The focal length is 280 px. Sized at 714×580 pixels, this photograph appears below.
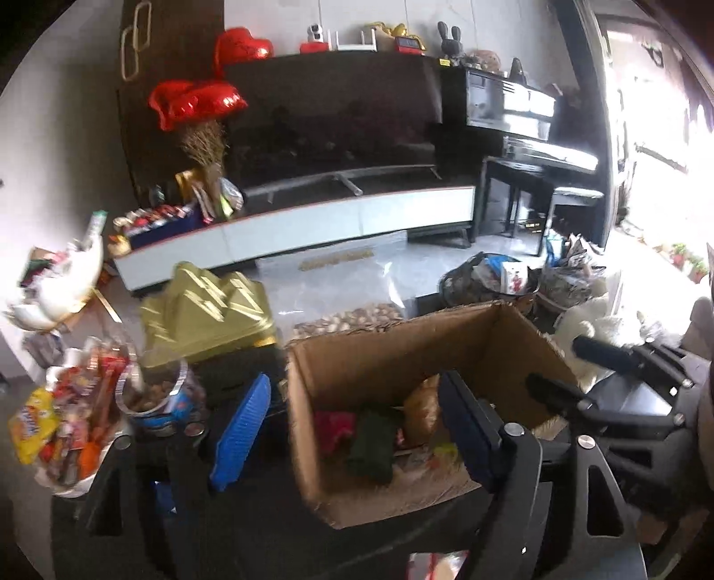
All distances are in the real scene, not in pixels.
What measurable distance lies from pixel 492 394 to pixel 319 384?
0.220 m

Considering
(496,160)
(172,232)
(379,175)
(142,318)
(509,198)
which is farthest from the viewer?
(509,198)

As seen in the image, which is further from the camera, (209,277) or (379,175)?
(379,175)

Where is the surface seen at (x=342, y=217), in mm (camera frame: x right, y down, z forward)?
(-54, -401, 1230)

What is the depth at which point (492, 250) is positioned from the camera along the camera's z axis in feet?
4.946

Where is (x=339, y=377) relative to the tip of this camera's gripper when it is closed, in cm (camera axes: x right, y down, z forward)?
(-1.5, 4.2, 14.7)

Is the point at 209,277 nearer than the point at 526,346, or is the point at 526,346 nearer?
the point at 526,346

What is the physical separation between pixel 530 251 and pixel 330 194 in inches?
51.17

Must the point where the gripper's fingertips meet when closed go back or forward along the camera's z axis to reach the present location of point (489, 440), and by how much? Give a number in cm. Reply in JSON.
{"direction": "back", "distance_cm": 6.8}

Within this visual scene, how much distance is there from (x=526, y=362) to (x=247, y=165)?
144.2 cm

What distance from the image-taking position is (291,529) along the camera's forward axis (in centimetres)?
21.7

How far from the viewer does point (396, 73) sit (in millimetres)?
1076

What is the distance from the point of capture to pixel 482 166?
1235 mm

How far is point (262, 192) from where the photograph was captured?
1.333 metres

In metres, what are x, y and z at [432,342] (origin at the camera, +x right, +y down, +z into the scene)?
(0.082, 0.041, 0.277)

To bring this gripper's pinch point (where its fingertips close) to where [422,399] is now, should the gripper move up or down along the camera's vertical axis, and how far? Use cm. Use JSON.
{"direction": "down", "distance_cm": 7.0}

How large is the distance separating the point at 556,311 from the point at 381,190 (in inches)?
39.58

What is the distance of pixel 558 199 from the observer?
1223 mm

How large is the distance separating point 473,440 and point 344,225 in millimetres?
1265

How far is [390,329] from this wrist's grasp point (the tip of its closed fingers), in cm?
12.9

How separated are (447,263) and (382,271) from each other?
1.127 m

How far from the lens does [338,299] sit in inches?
14.99

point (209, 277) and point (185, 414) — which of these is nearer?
point (185, 414)

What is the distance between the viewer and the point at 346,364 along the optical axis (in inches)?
10.58

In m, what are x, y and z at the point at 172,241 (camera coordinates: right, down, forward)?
(-0.836, -0.286, 1.039)

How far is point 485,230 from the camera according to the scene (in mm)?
1723

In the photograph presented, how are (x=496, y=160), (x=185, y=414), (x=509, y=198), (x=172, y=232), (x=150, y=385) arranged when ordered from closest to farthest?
(x=185, y=414) < (x=150, y=385) < (x=172, y=232) < (x=496, y=160) < (x=509, y=198)
